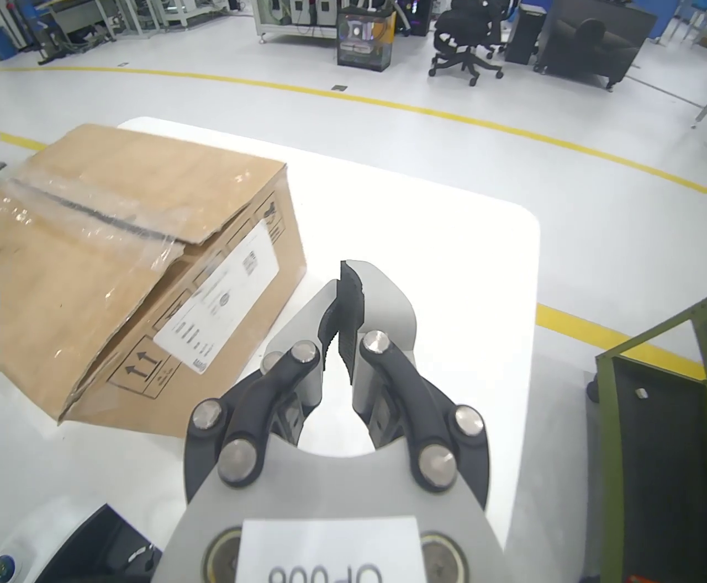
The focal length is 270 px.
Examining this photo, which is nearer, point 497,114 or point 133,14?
point 497,114

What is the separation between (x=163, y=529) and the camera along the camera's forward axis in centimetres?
22.1

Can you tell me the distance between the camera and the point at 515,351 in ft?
1.017

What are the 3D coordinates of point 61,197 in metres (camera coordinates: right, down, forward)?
(-0.254, -0.071, 0.218)

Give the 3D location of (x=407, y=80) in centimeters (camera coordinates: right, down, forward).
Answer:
(52.1, -171.2, 225.1)

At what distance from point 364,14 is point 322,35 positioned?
2.382 feet

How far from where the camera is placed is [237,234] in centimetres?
21.8

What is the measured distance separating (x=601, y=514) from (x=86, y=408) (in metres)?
1.160

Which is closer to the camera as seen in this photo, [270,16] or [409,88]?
[409,88]

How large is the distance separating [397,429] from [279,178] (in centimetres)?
22.5

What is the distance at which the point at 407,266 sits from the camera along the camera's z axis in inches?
15.20

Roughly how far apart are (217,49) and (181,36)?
3.225 ft

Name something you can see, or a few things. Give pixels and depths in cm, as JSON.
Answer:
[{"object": "white label", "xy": [217, 300], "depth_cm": 22.3}]

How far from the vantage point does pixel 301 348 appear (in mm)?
90

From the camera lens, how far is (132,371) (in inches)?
6.65

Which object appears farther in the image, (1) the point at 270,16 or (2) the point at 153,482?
(1) the point at 270,16

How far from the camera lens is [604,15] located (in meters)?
1.870

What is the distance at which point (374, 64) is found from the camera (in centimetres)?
235.7
